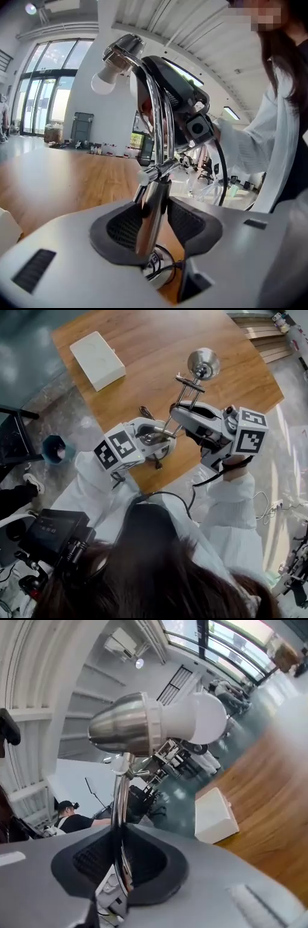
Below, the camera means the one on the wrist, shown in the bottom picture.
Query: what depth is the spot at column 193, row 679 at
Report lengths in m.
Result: The spot at column 193, row 679 sits about 4.58 m away.
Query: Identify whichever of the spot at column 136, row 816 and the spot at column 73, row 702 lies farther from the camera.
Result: That would be the spot at column 73, row 702.
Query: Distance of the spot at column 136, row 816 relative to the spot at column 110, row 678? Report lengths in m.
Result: About 6.81 m.
